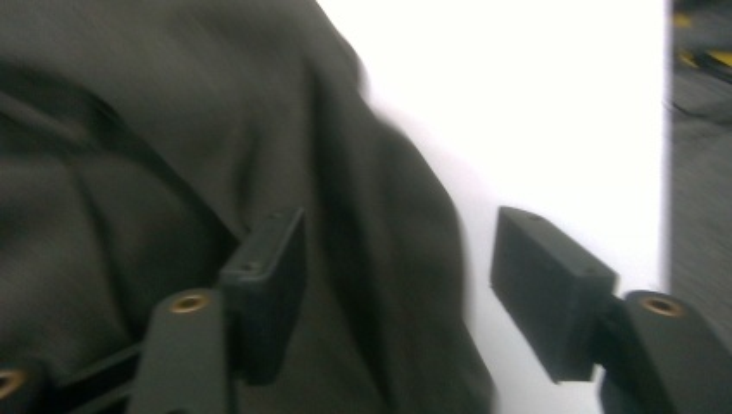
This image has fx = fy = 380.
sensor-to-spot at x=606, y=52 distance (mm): 265
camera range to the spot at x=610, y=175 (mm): 224
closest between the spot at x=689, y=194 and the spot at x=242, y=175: spot at x=242, y=175
